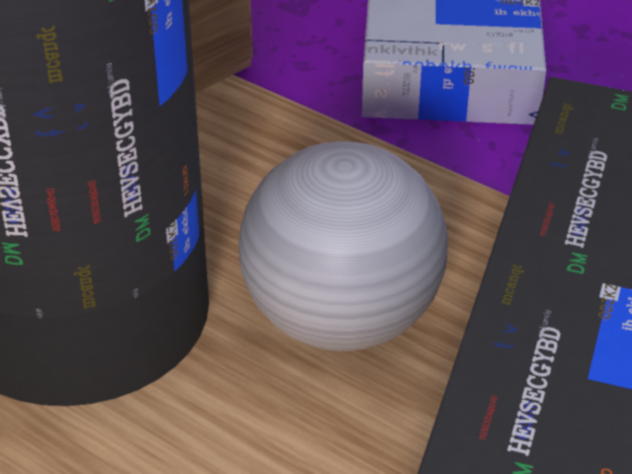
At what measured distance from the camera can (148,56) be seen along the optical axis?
1.231 feet

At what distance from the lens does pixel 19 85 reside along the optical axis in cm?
36.0

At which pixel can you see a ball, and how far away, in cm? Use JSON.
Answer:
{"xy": [343, 246], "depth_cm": 41.7}

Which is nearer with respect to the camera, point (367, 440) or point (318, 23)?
point (367, 440)

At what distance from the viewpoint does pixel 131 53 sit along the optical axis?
0.370m

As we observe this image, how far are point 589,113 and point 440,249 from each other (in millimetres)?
76

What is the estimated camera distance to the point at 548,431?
1.205 feet

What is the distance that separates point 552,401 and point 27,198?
152mm

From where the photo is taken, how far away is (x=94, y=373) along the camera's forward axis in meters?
0.436

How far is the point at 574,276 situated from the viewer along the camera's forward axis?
16.14 inches

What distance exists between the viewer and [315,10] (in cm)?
61.4

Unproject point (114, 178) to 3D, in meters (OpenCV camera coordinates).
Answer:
(-0.056, -0.016, 0.390)

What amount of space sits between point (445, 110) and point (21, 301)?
0.207 meters

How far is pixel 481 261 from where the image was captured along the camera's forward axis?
0.494 metres

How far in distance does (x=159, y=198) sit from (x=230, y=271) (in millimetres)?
86

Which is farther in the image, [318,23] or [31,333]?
[318,23]

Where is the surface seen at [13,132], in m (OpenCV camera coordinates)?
(-0.080, -0.027, 0.370)
